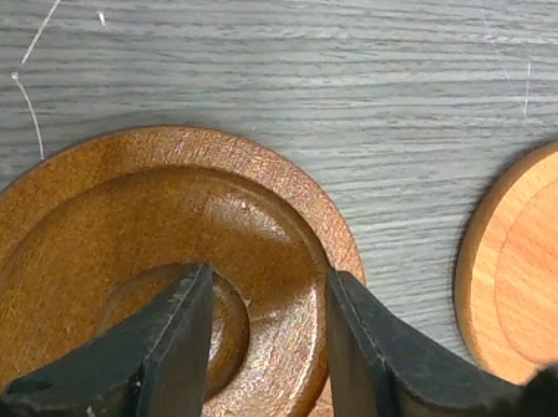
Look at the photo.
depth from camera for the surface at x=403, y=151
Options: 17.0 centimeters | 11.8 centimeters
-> 17.0 centimeters
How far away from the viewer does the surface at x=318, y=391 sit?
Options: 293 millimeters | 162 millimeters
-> 162 millimeters
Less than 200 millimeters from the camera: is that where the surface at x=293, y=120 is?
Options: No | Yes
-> Yes
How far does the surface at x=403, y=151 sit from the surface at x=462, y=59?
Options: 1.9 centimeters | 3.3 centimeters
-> 3.3 centimeters
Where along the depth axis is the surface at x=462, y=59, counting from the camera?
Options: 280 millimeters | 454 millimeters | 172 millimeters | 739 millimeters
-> 172 millimeters
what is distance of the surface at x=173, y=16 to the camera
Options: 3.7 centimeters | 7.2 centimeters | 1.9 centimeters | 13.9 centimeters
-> 13.9 centimeters
